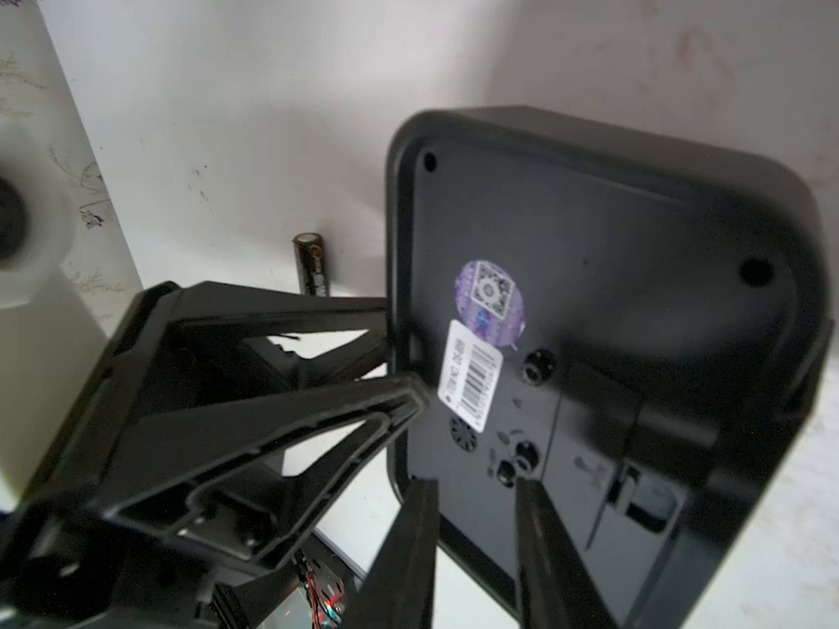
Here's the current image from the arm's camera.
How far does the battery near (309, 264) sit to either side of the jaws? No need to be exact.
Answer: left: 8 cm
Along the approach axis only, how far from the fingertips to the battery near (309, 264)? No need to be exact.
Answer: 13 cm
Follow the gripper's pointing line: does it get within 5 cm of the round purple sticker near (490, 299)? (yes/no)
Answer: yes
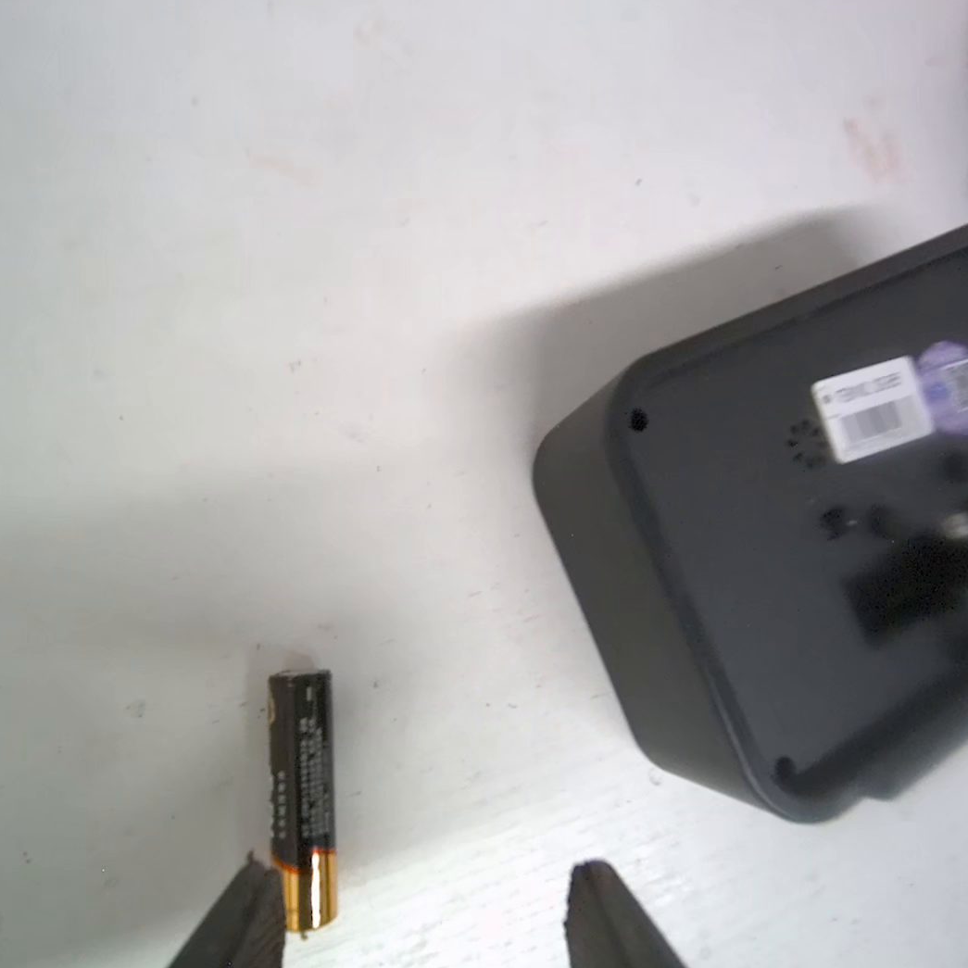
How far does the alarm sit to either side of the jaws? No need to be exact.
Answer: right: 10 cm
Along the approach axis only, how far from the fingertips to the alarm? No need to be exact.
Answer: 7 cm
